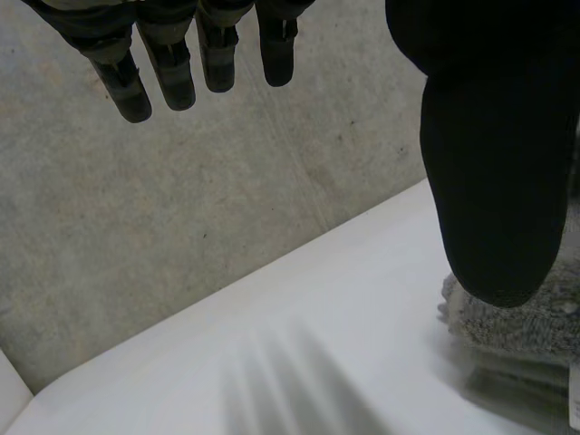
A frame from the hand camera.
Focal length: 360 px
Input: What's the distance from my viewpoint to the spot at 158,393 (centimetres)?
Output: 39.5 cm
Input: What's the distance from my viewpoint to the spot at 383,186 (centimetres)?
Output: 71.5 cm
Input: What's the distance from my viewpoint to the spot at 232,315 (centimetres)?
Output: 51.2 cm
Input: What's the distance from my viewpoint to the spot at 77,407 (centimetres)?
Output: 45.2 cm
